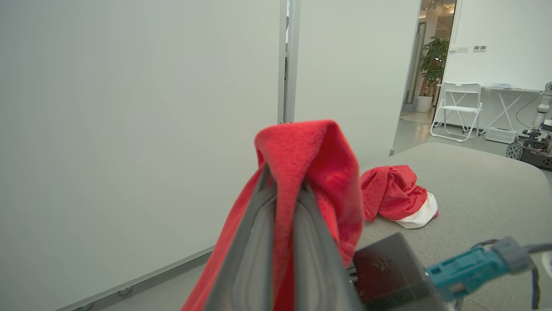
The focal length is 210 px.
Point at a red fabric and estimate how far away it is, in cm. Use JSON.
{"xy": [393, 197], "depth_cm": 48.4}
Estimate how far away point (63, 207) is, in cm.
50.5
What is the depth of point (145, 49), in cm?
49.7
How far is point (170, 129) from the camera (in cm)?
61.2
